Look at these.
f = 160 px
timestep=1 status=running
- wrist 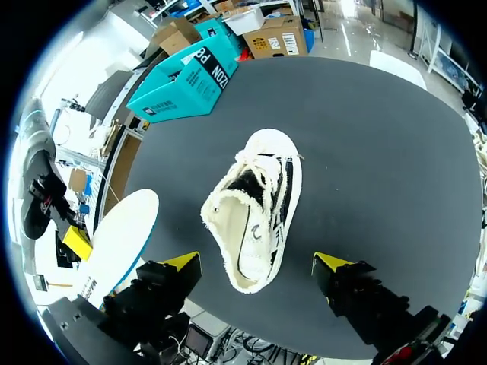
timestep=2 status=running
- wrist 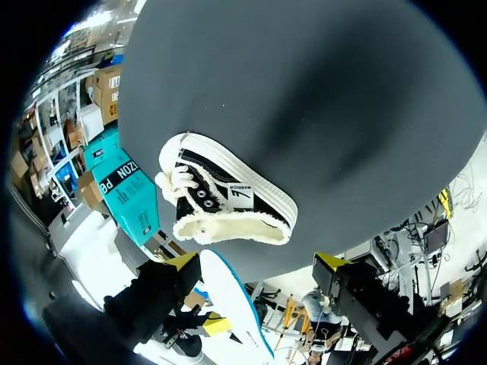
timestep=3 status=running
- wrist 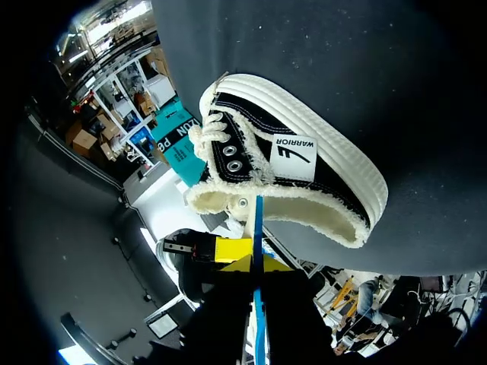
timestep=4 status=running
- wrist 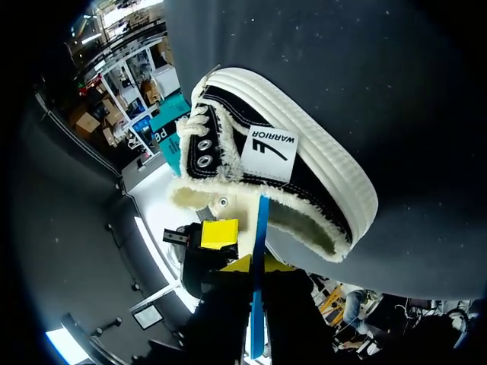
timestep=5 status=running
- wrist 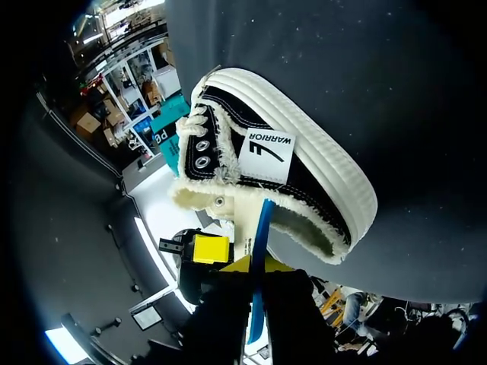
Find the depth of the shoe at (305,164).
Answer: 9.8 cm
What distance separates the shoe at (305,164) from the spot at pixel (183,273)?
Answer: 21.2 cm
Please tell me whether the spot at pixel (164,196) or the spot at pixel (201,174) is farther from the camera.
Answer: the spot at pixel (164,196)
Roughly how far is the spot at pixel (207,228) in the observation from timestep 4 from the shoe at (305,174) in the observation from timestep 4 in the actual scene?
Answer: 10.2 cm
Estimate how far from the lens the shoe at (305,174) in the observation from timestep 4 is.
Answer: 9.9 cm
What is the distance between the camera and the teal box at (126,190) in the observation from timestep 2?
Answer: 35.9 cm
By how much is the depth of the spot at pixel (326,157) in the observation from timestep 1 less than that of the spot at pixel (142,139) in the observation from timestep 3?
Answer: 182.2 cm
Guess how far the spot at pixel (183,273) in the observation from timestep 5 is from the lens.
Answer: 19.3 cm
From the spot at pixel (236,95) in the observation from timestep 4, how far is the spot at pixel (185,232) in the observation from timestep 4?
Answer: 17.8 cm
